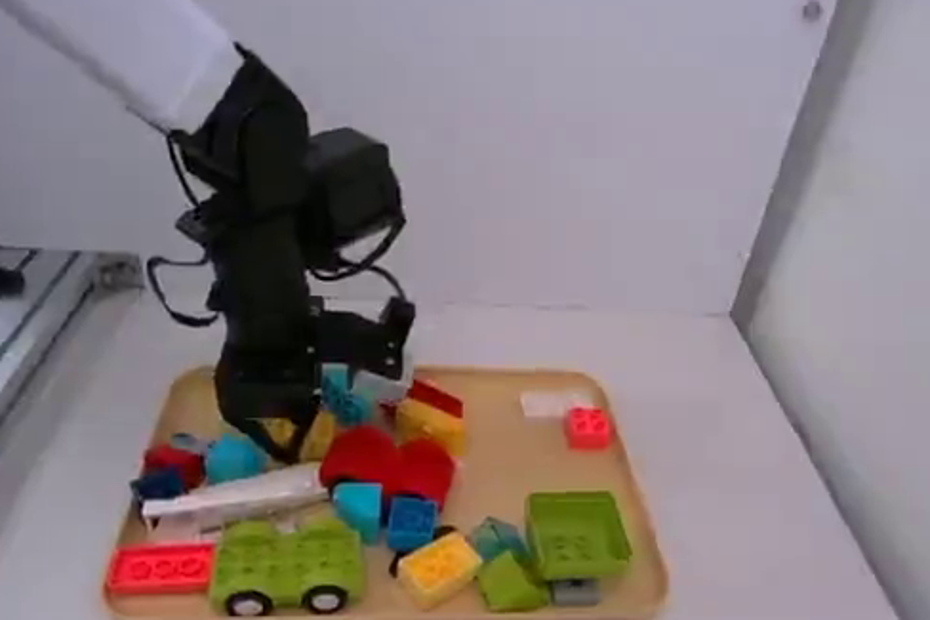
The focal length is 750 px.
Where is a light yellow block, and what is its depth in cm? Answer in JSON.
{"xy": [439, 569], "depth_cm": 49.6}
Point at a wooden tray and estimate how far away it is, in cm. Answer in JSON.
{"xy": [519, 454], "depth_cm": 62.0}
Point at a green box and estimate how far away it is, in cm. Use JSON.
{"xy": [578, 537], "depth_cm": 52.8}
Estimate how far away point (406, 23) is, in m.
0.63
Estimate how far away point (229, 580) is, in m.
0.47
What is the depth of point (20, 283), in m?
0.68
